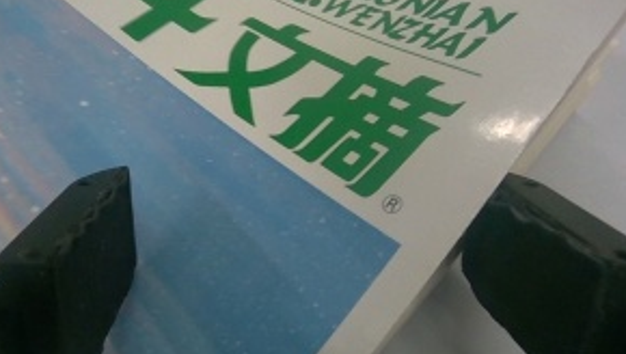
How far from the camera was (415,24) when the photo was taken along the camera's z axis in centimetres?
12.7

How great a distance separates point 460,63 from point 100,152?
88 millimetres

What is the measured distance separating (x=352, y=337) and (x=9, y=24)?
0.511 feet

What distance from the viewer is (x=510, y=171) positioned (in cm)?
9.3

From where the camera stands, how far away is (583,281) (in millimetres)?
70

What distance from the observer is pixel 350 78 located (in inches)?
4.55

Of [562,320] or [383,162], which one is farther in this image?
[383,162]

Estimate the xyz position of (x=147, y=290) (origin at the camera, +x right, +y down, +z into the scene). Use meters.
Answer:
(-0.032, 0.022, 0.088)

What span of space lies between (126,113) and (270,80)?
1.56 inches

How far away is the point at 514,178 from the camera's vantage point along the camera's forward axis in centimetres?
9.1

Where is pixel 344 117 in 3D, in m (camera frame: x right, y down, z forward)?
(0.007, -0.013, 0.106)

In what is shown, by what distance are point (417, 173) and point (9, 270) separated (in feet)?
0.236

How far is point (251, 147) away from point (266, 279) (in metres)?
0.031

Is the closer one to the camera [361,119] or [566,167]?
[361,119]

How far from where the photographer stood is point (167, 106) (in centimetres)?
12.0

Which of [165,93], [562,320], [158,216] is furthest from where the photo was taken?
[165,93]

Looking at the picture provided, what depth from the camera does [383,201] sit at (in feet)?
0.304

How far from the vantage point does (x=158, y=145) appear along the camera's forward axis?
0.111m

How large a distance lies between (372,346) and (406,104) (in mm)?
51

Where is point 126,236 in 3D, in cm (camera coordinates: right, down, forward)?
(-3.6, 1.1, 8.6)

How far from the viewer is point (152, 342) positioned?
0.274 ft

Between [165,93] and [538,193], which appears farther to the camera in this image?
[165,93]

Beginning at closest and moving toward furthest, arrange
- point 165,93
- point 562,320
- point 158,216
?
point 562,320, point 158,216, point 165,93
